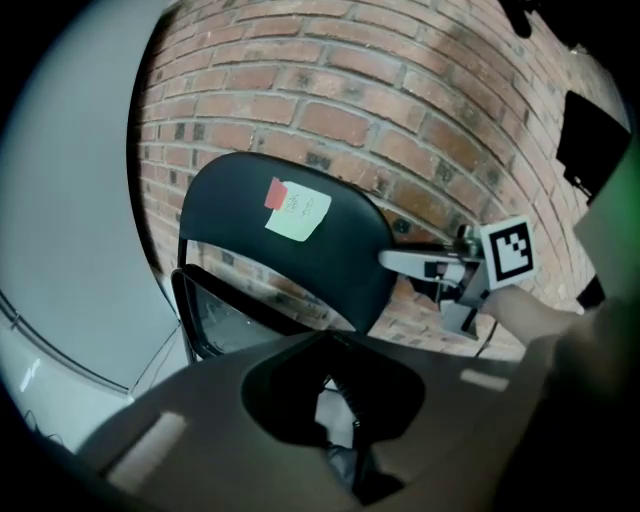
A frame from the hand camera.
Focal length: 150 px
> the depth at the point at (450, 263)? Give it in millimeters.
147 millimeters
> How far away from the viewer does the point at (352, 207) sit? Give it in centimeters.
20.1 centimeters
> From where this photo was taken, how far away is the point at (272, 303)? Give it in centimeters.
42.1 centimeters
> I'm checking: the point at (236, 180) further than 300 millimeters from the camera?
No
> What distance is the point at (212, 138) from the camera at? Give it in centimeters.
21.2 centimeters
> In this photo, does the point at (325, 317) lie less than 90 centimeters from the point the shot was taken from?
Yes
